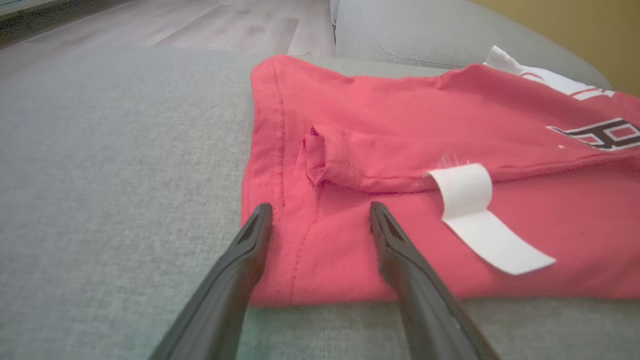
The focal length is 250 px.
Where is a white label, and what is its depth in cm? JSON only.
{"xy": [465, 184], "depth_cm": 11.2}
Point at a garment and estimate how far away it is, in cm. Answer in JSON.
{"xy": [354, 134], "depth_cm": 14.2}
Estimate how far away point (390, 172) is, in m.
0.13
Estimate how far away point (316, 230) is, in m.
0.10
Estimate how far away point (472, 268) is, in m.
0.10
